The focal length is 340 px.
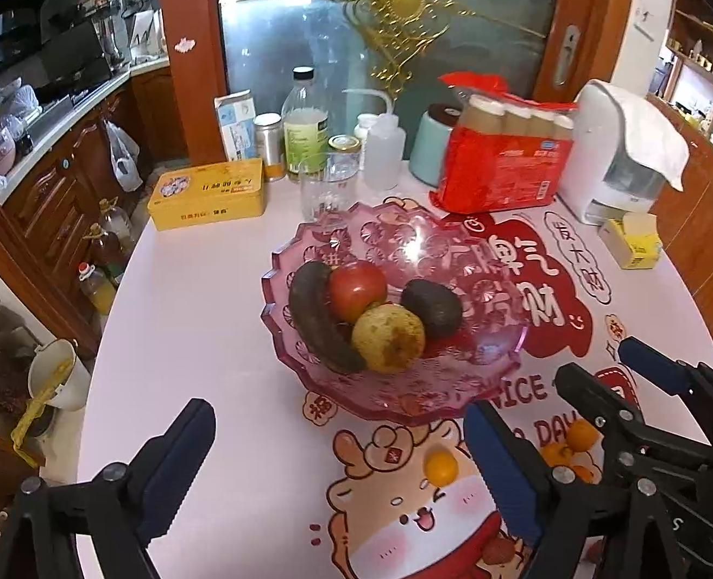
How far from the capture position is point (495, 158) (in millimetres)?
447

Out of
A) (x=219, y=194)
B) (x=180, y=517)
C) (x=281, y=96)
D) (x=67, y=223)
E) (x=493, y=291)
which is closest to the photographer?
(x=180, y=517)

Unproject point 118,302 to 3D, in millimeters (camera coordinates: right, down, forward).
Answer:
(-322, 13, 371)

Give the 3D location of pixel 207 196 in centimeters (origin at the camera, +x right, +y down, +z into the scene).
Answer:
(-21.5, -13.9, 44.1)

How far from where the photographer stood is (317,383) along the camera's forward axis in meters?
0.26

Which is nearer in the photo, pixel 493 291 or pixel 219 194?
pixel 493 291

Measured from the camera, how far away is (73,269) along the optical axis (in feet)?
3.21

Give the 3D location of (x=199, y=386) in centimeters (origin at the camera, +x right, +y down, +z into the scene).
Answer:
(-16.6, 10.1, 31.6)

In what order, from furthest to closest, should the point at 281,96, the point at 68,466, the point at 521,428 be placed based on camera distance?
the point at 68,466 > the point at 281,96 > the point at 521,428

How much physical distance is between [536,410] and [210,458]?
355 millimetres

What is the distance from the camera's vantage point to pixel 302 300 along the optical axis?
1.033ft

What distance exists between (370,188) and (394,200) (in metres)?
0.05

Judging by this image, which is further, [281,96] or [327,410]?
[281,96]

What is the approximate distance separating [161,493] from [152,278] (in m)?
0.41

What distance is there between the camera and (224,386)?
319mm

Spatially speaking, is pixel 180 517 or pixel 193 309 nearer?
pixel 180 517

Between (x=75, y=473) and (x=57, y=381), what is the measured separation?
36.4 cm

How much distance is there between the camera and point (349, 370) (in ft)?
0.99

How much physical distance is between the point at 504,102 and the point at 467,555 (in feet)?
1.87

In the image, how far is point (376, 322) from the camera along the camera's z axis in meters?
0.30

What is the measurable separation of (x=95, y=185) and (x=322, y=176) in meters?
1.32

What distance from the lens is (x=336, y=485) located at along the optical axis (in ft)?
0.88

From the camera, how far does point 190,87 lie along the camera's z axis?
1.453ft
